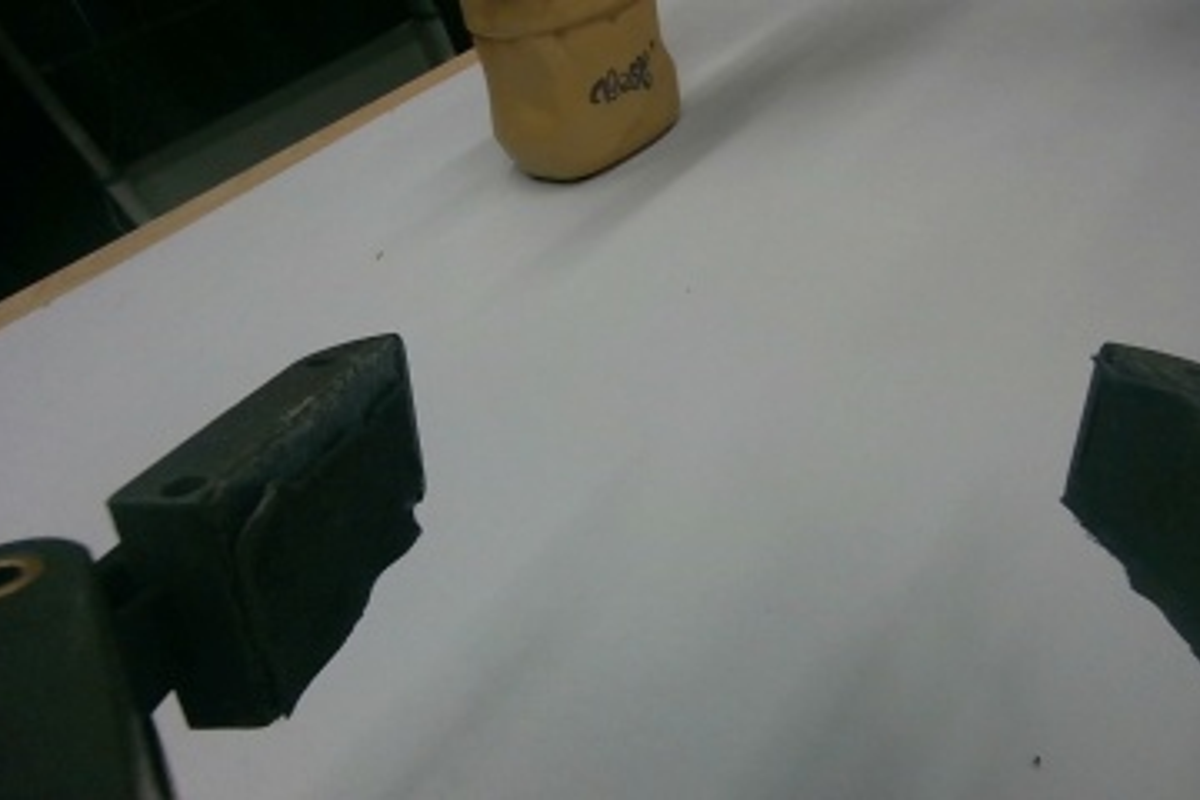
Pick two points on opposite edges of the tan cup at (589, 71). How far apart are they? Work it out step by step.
Real size: about 7.4 cm
Opposite edges: (492, 97), (663, 52)
Apparent size = sqrt((663 - 492)^2 + (97 - 52)^2) = 177 px
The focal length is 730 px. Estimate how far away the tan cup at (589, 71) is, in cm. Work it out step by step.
Distance from the camera = focal length * real size / apparent size = 730 * 7.4 / 177 = 30.5 cm
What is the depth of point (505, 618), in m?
0.163
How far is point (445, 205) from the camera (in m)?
0.324
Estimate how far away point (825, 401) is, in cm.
19.2
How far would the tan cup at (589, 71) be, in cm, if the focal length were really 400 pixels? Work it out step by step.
Distance from the camera = focal length * real size / apparent size = 400 * 7.4 / 177 = 16.7 cm
